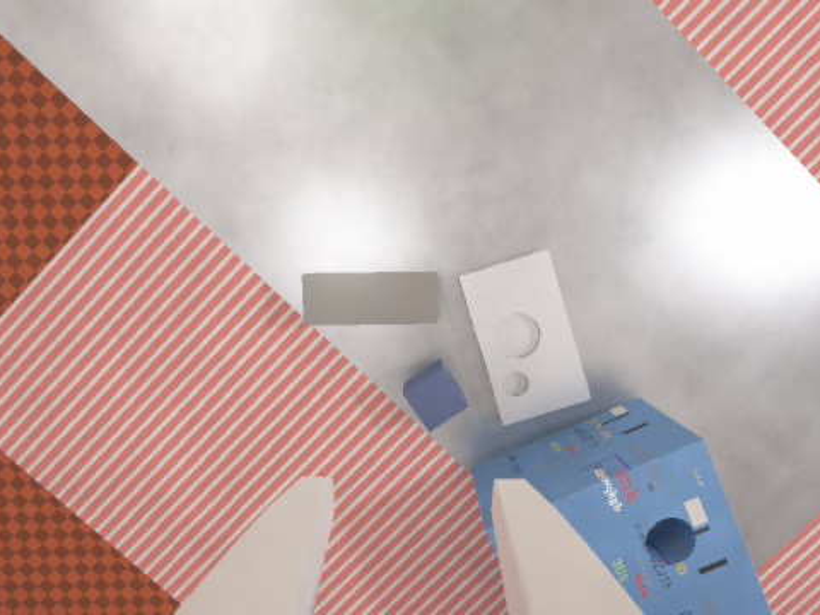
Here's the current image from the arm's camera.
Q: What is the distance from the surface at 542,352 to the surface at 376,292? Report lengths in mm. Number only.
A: 112
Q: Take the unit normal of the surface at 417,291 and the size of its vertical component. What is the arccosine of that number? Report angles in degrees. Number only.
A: 0
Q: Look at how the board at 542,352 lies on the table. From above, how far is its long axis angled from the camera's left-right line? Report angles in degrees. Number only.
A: 72
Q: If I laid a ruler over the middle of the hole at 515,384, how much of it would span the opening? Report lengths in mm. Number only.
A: 17
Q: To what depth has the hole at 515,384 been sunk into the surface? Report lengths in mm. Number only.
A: 6
